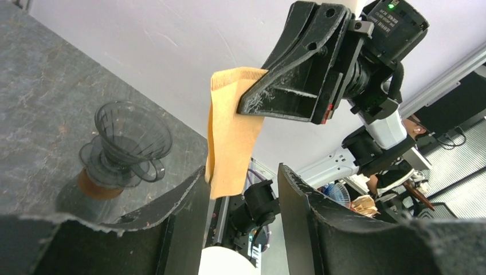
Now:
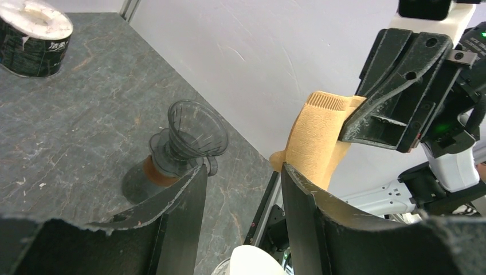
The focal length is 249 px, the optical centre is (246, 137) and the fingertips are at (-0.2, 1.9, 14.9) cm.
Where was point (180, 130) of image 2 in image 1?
[115, 135]
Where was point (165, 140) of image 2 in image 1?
[99, 148]
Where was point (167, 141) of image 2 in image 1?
[101, 150]
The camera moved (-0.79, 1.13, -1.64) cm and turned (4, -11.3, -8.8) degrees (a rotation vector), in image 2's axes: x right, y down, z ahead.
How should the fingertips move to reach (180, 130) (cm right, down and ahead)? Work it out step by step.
Same point in image 1: (115, 135)
Lens distortion: small
Without the rotation = (115, 135) rotated by (-4, 11.3, 8.8) degrees = (173, 137)
Parallax in x = 173 - 180 = -7 px, too small to triangulate
Depth ≈ 38.0 cm
Right of the camera = (x - centre x) × depth / focal length = (180 - 246) × 38.0 / 249 = -10.1 cm
Down from the camera = (y - centre y) × depth / focal length = (130 - 137) × 38.0 / 249 = -1.1 cm
Offset = (right, down, depth) - fingertips = (-10.1, -1.1, 38.0) - (-0.2, 1.9, 14.9) = (-9.9, -3.0, 23.1) cm
Is that point where the fingertips would close? no
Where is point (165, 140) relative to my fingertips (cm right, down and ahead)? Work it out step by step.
Same point in image 1: (99, 148)
Lens distortion: small
Without the rotation = (99, 148) rotated by (-4, 11.3, 8.8) degrees = (157, 147)
Parallax in x = 157 - 165 = -8 px, too small to triangulate
Depth ≈ 38.3 cm
Right of the camera ≈ -12.5 cm
Down from the camera ≈ 0.3 cm
Offset = (right, down, depth) - fingertips = (-12.5, 0.3, 38.3) - (-0.2, 1.9, 14.9) = (-12.3, -1.6, 23.4) cm
Is that point where the fingertips would close? no
